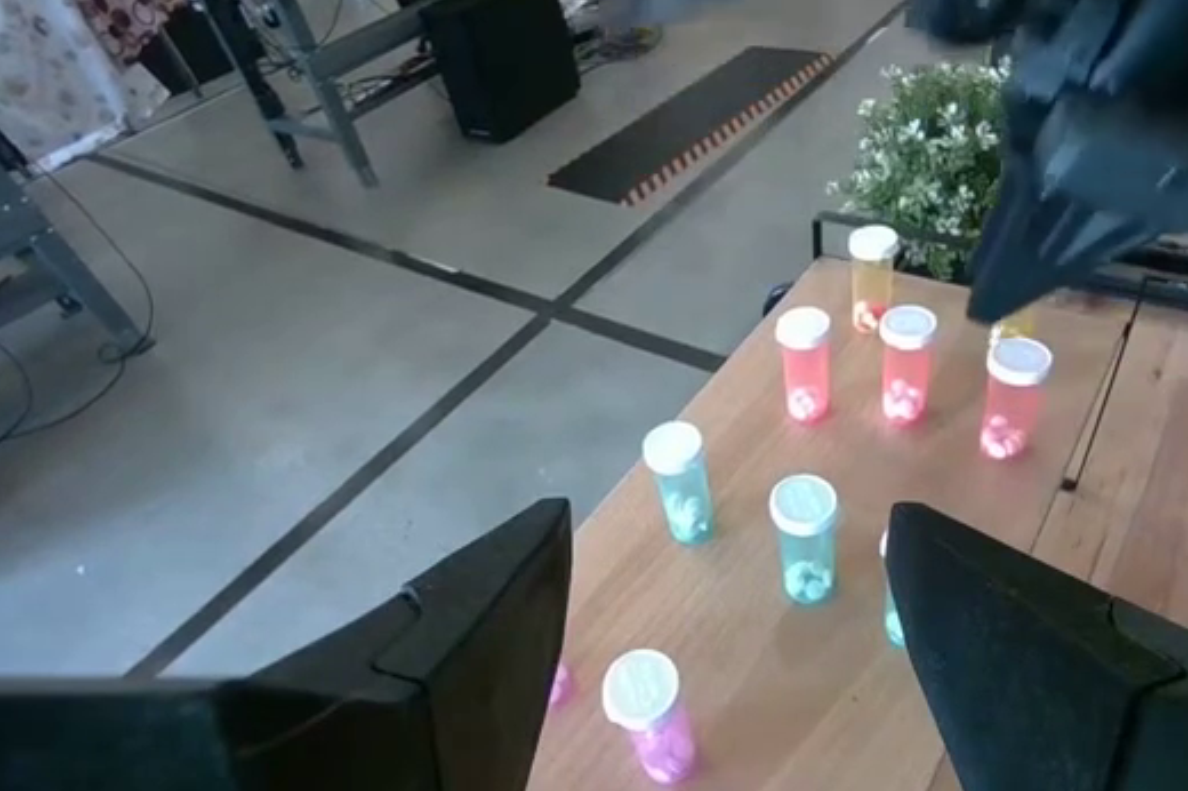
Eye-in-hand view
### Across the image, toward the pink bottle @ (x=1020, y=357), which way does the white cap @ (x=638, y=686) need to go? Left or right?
right

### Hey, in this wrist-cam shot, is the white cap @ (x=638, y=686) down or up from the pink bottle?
down

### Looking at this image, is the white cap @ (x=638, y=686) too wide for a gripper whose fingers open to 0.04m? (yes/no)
no

